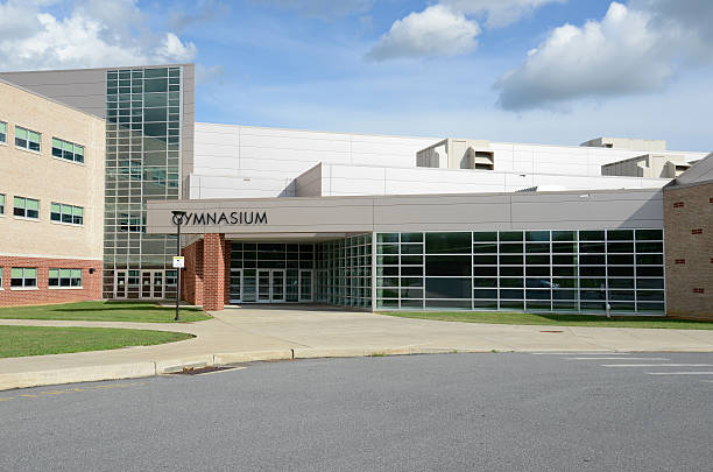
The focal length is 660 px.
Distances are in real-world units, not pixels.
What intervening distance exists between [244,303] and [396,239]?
13297 millimetres

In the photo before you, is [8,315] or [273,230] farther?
[273,230]

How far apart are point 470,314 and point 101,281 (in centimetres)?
2919

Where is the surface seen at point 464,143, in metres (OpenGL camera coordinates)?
(10.35, 8.84, -63.78)

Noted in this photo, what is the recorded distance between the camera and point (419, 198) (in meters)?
32.1

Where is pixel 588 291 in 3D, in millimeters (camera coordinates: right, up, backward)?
(10732, -2582, -30656)

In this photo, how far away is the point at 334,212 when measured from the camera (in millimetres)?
32594

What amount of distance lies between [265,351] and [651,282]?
22016 mm

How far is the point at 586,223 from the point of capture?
30.8 meters

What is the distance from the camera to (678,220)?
29484 millimetres

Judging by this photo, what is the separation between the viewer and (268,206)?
3275 centimetres

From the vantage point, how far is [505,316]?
28750 mm

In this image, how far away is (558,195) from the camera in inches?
1223

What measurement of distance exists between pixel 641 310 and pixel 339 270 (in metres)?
16.4

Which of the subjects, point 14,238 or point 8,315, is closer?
point 8,315

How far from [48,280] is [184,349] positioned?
30914mm

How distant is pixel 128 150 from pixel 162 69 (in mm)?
6866

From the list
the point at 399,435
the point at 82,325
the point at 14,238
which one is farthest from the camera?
the point at 14,238

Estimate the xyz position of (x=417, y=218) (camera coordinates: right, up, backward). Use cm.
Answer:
(296, 84, -3209)

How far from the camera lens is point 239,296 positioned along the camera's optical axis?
139ft

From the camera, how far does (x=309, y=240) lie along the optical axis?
134 feet

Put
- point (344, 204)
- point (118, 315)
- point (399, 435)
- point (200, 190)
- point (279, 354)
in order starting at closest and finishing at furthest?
point (399, 435) < point (279, 354) < point (118, 315) < point (344, 204) < point (200, 190)

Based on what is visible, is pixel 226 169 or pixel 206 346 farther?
pixel 226 169
